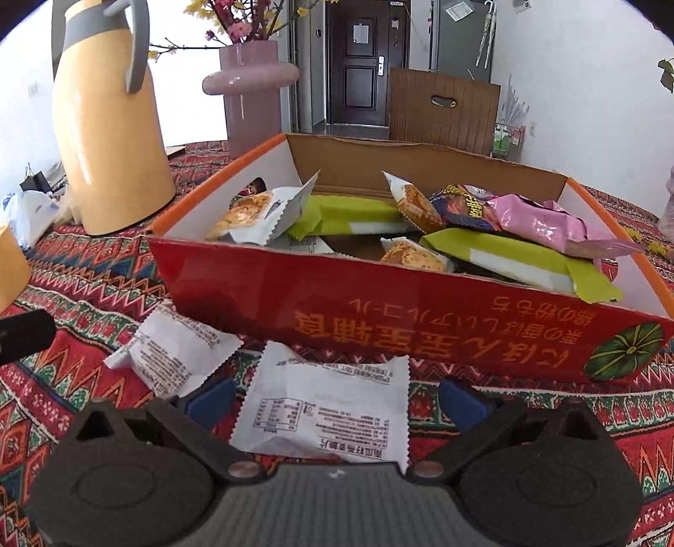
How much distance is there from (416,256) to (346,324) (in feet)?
0.247

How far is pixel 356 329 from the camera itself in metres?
0.155

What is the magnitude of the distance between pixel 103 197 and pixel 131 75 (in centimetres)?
14.1

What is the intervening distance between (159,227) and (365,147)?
0.747ft

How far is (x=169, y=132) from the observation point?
2202 millimetres

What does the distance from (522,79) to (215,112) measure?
94.42 inches

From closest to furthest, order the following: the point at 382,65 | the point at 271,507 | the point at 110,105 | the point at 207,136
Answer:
the point at 271,507 < the point at 110,105 < the point at 207,136 < the point at 382,65

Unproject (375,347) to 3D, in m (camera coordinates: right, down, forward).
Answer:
(0.020, 0.023, 0.164)

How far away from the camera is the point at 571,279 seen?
118 millimetres

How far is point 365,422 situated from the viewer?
134 mm

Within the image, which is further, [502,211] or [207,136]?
[207,136]

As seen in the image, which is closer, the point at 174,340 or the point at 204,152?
the point at 174,340

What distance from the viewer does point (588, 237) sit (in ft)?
0.371

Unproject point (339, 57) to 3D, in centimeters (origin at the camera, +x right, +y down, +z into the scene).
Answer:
(2.2, -345.7, 340.3)

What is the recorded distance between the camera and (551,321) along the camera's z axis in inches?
4.80

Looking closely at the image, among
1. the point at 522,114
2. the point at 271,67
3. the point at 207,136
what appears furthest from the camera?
the point at 207,136

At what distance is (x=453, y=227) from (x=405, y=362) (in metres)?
0.117

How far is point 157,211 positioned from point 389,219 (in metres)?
0.279

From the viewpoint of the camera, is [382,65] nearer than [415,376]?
No

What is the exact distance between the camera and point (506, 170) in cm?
27.1

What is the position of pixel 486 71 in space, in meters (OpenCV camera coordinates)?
(1.321, -2.060, 1.971)

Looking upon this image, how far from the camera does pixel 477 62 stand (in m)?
1.943

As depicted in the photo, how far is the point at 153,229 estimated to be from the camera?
14.8cm
